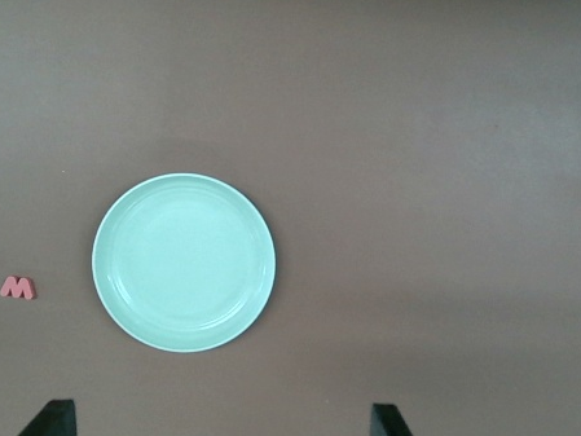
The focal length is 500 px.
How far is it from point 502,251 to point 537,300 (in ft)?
0.25

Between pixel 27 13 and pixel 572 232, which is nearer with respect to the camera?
pixel 27 13

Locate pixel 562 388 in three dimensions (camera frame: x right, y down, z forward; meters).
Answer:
(0.333, 0.210, 0.624)

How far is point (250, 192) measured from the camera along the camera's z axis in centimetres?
56.7

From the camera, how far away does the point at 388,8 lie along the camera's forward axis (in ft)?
1.85

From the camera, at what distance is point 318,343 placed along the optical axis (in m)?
0.59

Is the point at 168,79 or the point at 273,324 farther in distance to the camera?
the point at 273,324

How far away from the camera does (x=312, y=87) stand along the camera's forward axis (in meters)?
0.56

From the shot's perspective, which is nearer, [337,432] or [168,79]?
[168,79]

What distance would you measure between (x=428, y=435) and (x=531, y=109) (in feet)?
1.33

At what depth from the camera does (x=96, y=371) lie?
1.859 ft

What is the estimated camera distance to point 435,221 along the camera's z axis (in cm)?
59.1

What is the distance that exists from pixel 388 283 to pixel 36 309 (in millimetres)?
408

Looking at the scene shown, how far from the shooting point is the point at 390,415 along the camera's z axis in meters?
0.14

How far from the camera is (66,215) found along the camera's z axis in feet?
1.80

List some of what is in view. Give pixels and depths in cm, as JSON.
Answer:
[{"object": "green plate", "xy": [184, 263], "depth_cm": 56.0}]

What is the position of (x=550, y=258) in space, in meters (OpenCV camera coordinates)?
(0.308, 0.048, 0.609)

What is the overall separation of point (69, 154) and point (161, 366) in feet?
0.87
